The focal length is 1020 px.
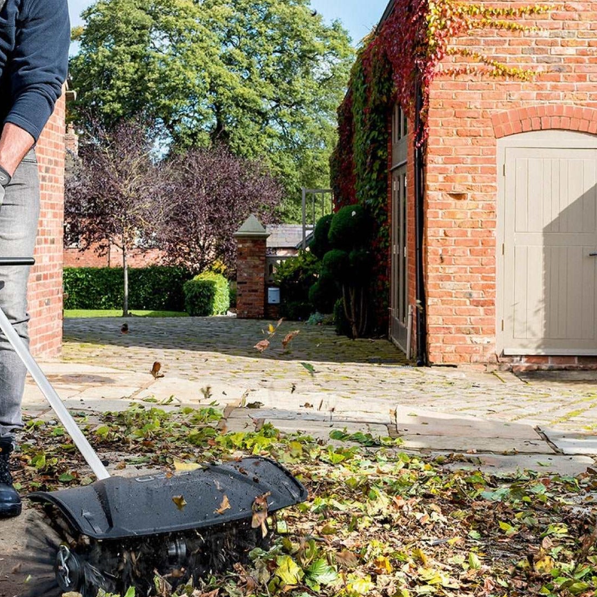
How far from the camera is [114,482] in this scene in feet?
8.90

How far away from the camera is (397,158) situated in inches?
517

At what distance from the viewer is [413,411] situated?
6.73 m

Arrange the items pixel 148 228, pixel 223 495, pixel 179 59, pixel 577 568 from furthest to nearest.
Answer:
pixel 179 59 → pixel 148 228 → pixel 577 568 → pixel 223 495

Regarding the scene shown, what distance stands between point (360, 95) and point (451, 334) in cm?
511

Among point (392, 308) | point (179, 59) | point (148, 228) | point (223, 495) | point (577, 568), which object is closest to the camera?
point (223, 495)

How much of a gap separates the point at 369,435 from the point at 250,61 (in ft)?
115

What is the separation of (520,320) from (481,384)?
1.74 meters

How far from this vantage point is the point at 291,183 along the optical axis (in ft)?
129

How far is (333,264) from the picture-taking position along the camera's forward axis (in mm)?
14983

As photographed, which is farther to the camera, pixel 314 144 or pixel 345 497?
pixel 314 144

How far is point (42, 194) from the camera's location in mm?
9906

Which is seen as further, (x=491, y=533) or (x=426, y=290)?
(x=426, y=290)

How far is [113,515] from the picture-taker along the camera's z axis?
103 inches

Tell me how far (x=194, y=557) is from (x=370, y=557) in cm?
81

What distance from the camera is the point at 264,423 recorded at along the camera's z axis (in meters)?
5.53

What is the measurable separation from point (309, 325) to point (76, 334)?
190 inches

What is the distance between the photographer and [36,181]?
3761 millimetres

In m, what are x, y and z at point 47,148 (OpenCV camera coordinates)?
(-2.46, -1.46, 9.78)

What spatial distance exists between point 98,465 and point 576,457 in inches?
121

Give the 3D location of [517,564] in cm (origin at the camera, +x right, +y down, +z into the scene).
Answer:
(73, 89, 355)

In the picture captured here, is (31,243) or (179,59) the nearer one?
(31,243)

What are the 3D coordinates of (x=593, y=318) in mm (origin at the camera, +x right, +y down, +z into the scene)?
(3005, 187, 10705)
